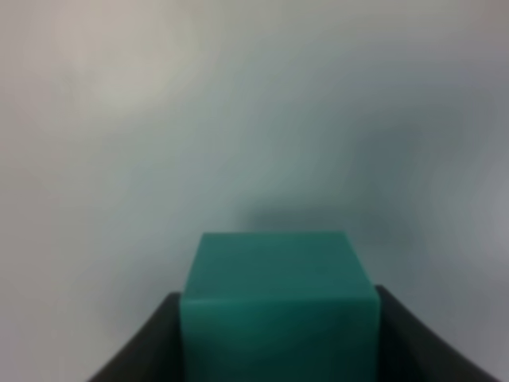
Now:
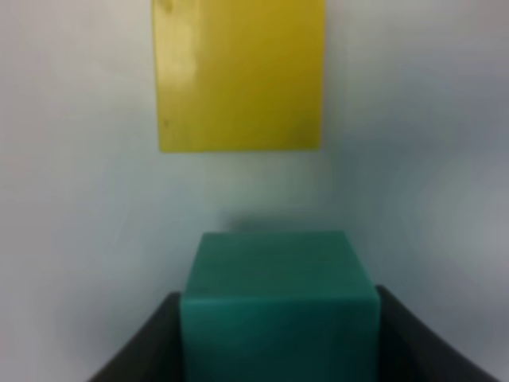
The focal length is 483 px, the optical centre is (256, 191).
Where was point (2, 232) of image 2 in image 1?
out of view
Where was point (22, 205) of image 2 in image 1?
out of view
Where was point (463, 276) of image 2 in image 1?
out of view
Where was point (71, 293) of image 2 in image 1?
[9, 53]
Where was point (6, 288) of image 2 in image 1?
out of view
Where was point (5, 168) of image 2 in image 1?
out of view
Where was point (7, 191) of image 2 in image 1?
out of view
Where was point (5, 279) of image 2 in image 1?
out of view
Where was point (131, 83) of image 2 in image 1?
out of view
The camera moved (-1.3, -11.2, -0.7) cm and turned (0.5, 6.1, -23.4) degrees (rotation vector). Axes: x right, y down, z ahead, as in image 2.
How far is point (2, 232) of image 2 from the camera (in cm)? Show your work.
In image 1: out of view, so can't triangulate
Estimated depth ≈ 15.7 cm
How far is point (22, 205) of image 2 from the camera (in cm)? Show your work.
In image 1: out of view, so can't triangulate
Estimated depth ≈ 15.5 cm
